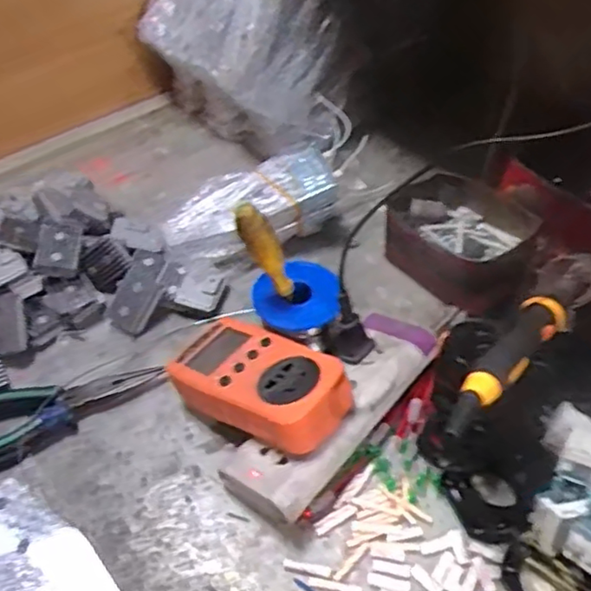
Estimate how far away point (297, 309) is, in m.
0.433
